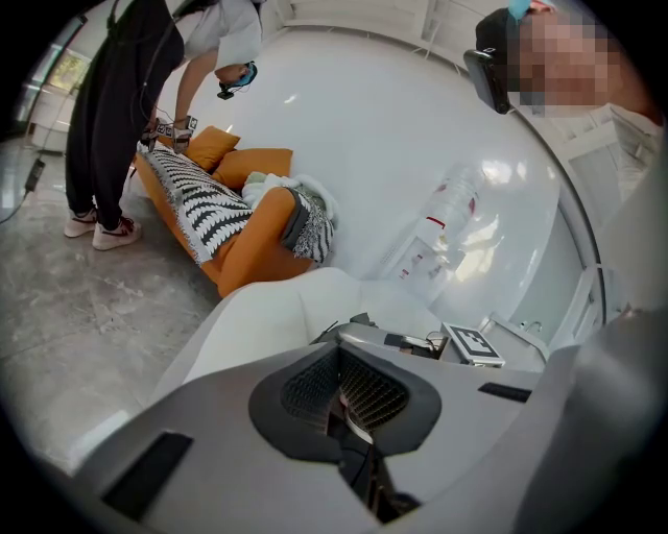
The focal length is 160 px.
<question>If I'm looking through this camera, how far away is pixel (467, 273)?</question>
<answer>The camera is 36.0 inches from pixel (467, 273).</answer>
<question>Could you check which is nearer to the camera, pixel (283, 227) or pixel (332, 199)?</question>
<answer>Pixel (283, 227) is nearer the lens.</answer>
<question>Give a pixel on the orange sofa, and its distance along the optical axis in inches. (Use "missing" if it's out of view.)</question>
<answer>(234, 245), 15.9 inches</answer>
